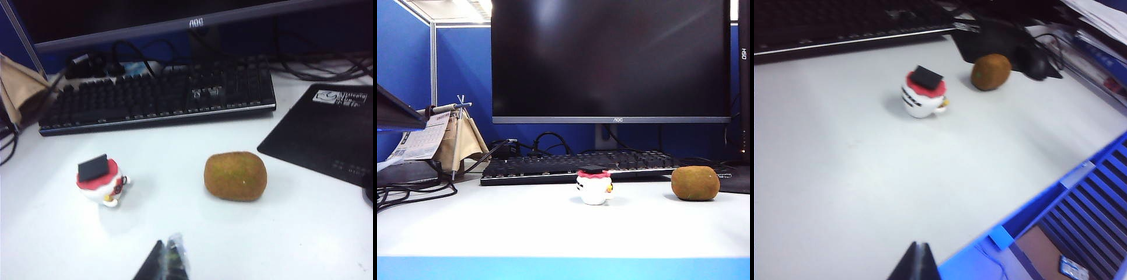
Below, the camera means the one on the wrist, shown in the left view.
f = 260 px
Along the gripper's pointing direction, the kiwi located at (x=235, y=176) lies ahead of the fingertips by 159 millimetres.
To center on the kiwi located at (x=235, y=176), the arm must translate right.
